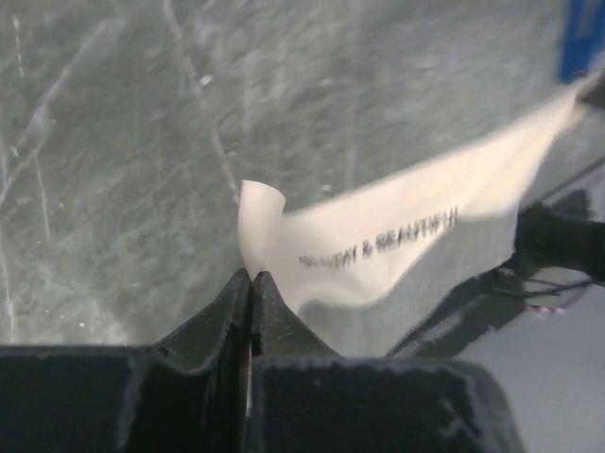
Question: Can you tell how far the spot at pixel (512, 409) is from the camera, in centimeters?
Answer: Its depth is about 57.4 cm.

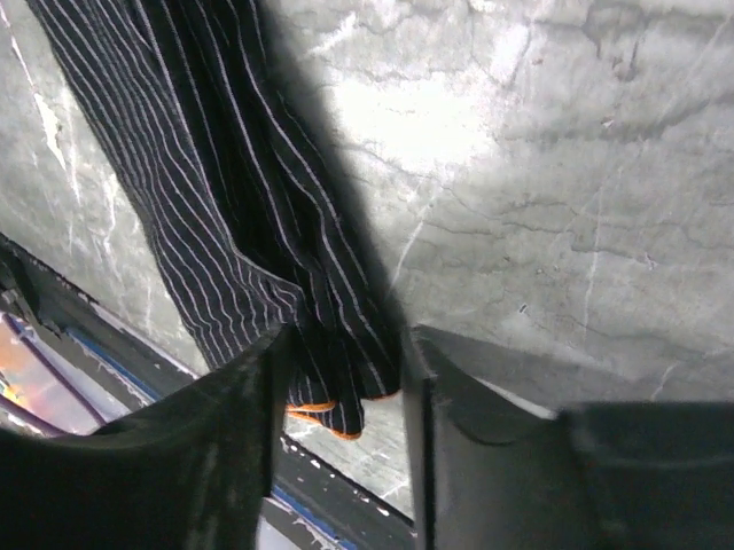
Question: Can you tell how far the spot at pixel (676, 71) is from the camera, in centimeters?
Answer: Its depth is about 8.0 cm.

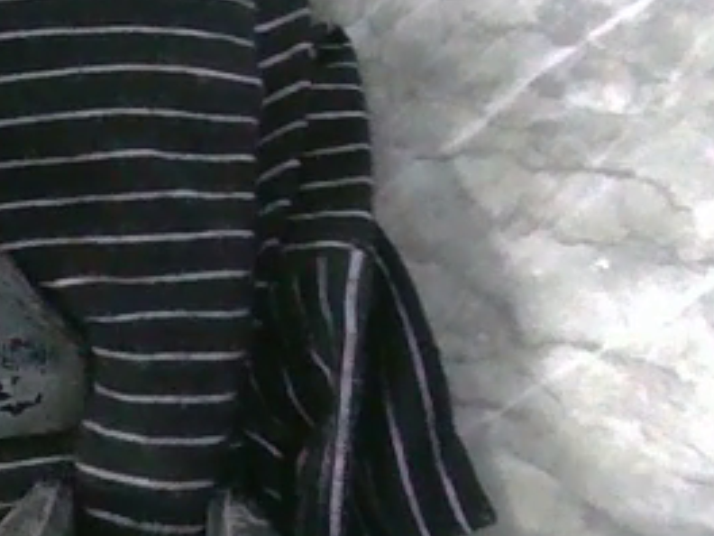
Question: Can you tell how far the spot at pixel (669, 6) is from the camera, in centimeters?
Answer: Its depth is about 15.0 cm.

